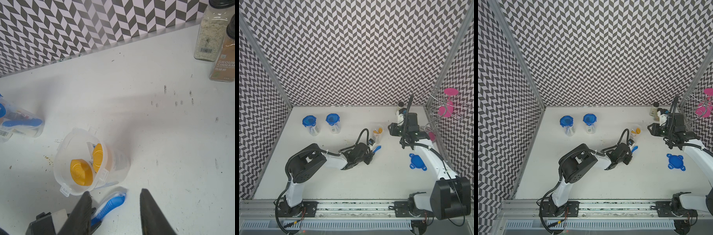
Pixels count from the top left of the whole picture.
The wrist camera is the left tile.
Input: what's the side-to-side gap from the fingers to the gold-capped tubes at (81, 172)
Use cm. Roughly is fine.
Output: 4 cm left, roughly.
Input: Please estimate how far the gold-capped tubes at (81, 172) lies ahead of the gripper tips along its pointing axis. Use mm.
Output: Approx. 67 mm.
